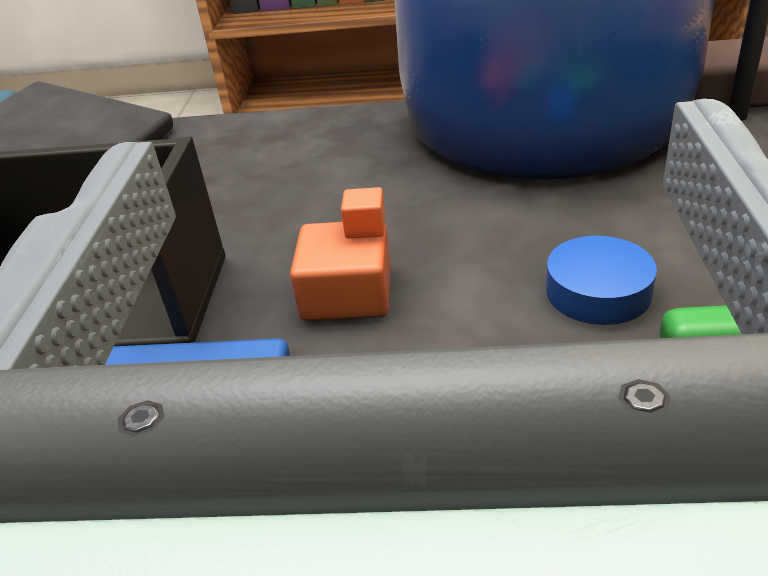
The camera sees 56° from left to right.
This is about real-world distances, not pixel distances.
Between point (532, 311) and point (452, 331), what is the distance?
0.045 meters

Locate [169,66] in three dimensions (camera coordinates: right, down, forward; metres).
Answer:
(-0.766, -0.791, 2.605)

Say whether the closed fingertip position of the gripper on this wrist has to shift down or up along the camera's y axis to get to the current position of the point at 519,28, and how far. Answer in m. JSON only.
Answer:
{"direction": "up", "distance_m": 0.125}

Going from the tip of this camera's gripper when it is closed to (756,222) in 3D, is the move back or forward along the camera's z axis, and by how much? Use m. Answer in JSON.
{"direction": "back", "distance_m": 0.047}

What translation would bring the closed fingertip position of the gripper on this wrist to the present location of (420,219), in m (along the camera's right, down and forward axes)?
(0.018, -0.017, 0.314)

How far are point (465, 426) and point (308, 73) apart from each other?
8.473 feet

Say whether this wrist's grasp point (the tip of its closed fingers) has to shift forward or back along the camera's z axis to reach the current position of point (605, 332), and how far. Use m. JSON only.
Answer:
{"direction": "forward", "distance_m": 0.212}

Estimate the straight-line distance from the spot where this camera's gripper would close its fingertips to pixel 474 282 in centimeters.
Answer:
26.1

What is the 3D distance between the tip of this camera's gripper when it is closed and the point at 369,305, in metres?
0.235

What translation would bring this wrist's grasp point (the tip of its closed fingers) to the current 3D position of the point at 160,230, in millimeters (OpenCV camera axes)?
(-55, 15, -2)

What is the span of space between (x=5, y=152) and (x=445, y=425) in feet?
1.380

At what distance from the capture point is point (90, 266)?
12.9 cm

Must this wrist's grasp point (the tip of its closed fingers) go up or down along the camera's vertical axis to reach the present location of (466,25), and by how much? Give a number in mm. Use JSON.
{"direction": "up", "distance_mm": 132}

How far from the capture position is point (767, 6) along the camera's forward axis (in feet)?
1.609

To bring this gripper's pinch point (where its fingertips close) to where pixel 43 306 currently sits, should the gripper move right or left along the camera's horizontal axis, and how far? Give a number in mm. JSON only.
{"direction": "left", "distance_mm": 59}

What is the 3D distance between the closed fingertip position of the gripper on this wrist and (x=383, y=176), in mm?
368

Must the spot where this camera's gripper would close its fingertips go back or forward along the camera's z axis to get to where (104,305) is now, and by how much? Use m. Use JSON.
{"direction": "back", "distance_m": 0.028}

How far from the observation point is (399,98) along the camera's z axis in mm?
2291

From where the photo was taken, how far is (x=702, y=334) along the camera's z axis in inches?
13.33

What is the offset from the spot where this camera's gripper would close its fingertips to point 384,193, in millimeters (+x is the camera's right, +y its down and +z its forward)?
(-5, -38, 345)
